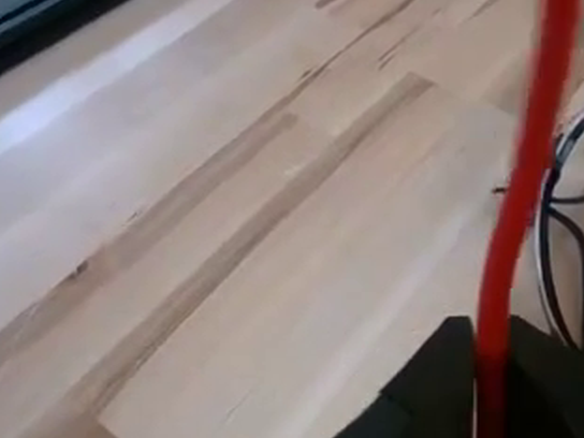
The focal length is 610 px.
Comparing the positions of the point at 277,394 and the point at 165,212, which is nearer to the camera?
the point at 277,394

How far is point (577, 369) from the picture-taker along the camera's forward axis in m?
0.07

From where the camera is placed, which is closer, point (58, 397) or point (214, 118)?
point (58, 397)

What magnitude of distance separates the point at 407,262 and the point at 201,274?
0.306ft

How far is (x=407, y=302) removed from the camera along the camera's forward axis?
0.862ft

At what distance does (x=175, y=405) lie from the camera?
249 mm

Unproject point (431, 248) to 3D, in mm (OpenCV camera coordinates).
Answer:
(66, 14, 278)

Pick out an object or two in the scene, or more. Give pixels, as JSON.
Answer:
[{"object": "red cord", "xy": [491, 349]}]

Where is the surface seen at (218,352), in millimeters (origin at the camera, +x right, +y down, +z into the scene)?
(-29, 56, 260)

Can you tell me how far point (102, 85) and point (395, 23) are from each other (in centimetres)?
17.8

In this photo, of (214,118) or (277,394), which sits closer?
(277,394)

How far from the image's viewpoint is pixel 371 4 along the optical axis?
15.65 inches

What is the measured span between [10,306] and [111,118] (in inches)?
4.53

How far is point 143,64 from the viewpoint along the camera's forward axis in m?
0.38

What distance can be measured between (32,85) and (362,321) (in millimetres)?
239

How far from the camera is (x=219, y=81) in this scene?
0.36m

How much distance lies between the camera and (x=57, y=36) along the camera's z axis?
397 mm

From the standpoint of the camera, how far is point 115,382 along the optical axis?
25.9 centimetres
